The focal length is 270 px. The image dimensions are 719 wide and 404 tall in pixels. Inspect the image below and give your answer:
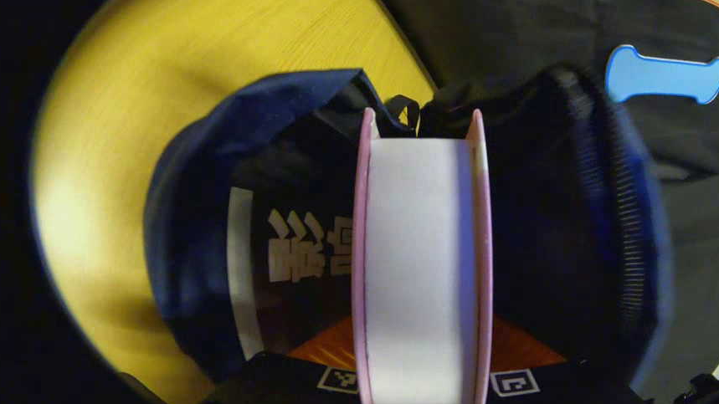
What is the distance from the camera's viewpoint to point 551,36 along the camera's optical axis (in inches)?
9.03

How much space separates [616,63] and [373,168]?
0.448 meters

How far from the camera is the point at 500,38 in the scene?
0.279m

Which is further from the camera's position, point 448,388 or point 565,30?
point 565,30

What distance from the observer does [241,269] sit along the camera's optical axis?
5.70 inches

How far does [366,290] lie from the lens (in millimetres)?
65

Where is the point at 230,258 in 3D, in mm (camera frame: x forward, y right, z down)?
(141, -77, 36)

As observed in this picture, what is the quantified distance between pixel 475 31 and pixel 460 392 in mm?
436

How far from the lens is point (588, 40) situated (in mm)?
198

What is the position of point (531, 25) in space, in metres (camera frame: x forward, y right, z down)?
(0.228, 0.209, -0.275)

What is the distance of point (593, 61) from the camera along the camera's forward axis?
22.7 centimetres

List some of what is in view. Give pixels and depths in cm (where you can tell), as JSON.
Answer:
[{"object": "pink-covered book", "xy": [419, 287], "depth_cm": 6.3}, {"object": "dark cover", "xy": [287, 262]}, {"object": "blue schoolbag", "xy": [182, 212]}]

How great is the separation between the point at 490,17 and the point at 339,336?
417 mm

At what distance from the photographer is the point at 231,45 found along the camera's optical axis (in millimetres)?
172

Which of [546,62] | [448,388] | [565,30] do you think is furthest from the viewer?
[546,62]

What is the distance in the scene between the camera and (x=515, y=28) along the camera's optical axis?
247mm

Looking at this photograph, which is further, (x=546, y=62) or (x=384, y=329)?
(x=546, y=62)

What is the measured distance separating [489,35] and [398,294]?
0.407 m
